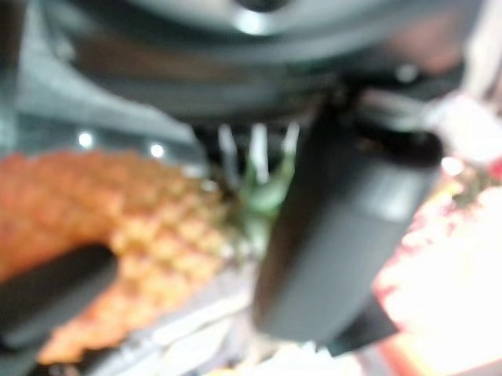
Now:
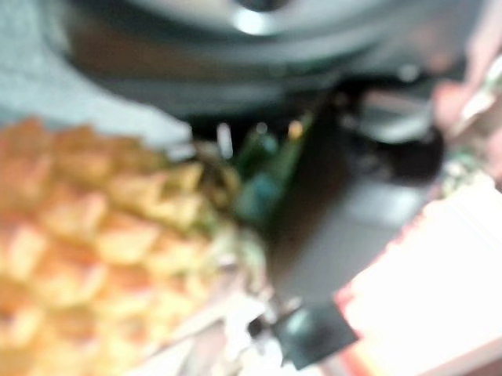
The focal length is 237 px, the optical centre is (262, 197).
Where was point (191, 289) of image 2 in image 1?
moved
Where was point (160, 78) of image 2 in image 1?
on the gripper
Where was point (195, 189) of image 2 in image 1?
moved
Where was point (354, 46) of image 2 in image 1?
on the gripper
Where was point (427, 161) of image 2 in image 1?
on the gripper
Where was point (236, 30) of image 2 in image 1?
on the gripper
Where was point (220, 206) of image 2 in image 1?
moved
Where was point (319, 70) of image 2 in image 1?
on the gripper
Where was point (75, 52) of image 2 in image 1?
on the gripper
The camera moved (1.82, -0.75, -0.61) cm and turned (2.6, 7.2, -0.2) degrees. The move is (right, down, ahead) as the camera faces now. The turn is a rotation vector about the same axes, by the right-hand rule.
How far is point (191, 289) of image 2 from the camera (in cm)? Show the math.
Same point in image 1: it moved, so can't triangulate
Depth: about 8.0 cm
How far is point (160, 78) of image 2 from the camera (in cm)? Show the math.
Same point in image 1: it moves with the camera, so can't triangulate
Depth: about 4.7 cm
